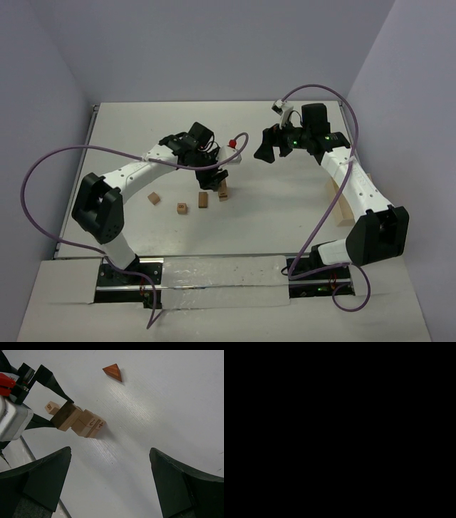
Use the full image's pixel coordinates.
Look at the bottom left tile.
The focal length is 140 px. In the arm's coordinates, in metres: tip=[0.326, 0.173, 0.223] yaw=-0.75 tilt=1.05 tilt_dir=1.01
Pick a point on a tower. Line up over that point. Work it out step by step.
Tower: at (89, 424)
Where the gripper would land: (139, 451)
Error right in the picture ≈ -0.106 m
Error up in the picture ≈ 0.062 m
Picture right, in the arm's axes = (cos(yaw), sin(yaw)) = (cos(-0.75), sin(-0.75)) = (0.732, -0.682)
Picture up, in the arm's axes = (-sin(yaw), cos(yaw)) = (0.682, 0.732)
Move = error right * picture right + error up * picture up = -0.106 * (0.732, -0.682) + 0.062 * (0.682, 0.732) = (-0.035, 0.118) m
New position = tip + move = (0.326, 0.173) + (-0.035, 0.118) = (0.291, 0.291) m
Length of the move = sqrt((-0.035)^2 + 0.118^2) = 0.123 m
Lined up before moving (within 0.02 m)? 0.123 >= 0.02, so no
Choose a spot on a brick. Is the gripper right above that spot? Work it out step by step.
Brick: at (66, 414)
Where the gripper would land: (139, 451)
Error right in the picture ≈ -0.128 m
Error up in the picture ≈ 0.075 m
Picture right, in the arm's axes = (cos(yaw), sin(yaw)) = (cos(-0.75), sin(-0.75)) = (0.732, -0.682)
Picture up, in the arm's axes = (-sin(yaw), cos(yaw)) = (0.682, 0.732)
Move = error right * picture right + error up * picture up = -0.128 * (0.732, -0.682) + 0.075 * (0.682, 0.732) = (-0.043, 0.142) m
New position = tip + move = (0.326, 0.173) + (-0.043, 0.142) = (0.283, 0.315) m
Length of the move = sqrt((-0.043)^2 + 0.142^2) = 0.148 m
Lined up (within 0.02 m)? 0.148 >= 0.02, so no
